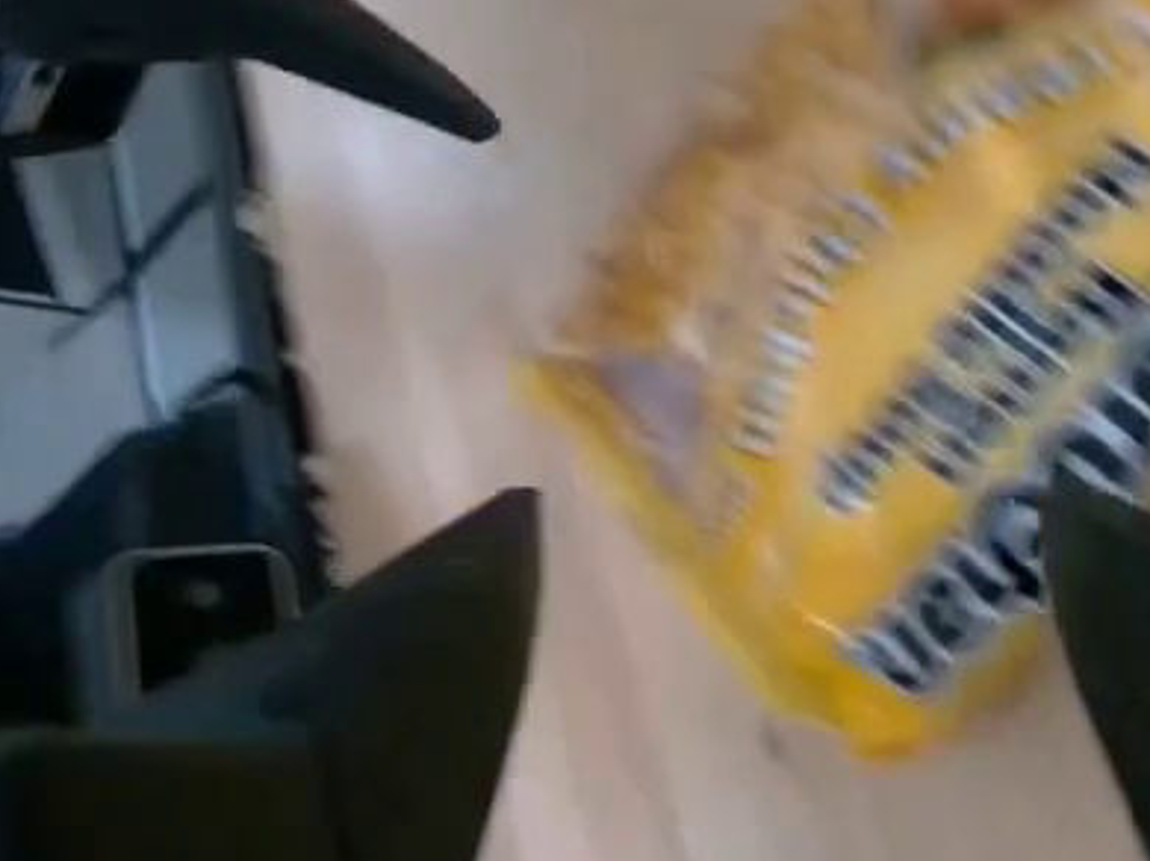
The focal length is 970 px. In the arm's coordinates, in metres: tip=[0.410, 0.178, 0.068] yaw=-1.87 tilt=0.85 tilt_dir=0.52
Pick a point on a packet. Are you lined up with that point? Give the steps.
Packet: pixel (1063, 278)
Spot straight below the gripper: (954, 534)
Offset right in the picture ≈ 0.019 m
Offset up in the picture ≈ 0.035 m
Picture right, in the arm's axes = (cos(yaw), sin(yaw)) = (cos(-1.87), sin(-1.87)) = (-0.295, -0.956)
Picture up, in the arm's axes = (-sin(yaw), cos(yaw)) = (0.956, -0.295)
Move = offset right × picture right + offset up × picture up = 0.019 × (-0.295, -0.956) + 0.035 × (0.956, -0.295) = (0.028, -0.028) m
Goal = tip + move = (0.410, 0.178) + (0.028, -0.028) = (0.438, 0.150) m
Distance to move = √(0.028² + (-0.028)²) = 0.040 m
Lined up (within 0.02 m)? 0.040 ≥ 0.02, so no
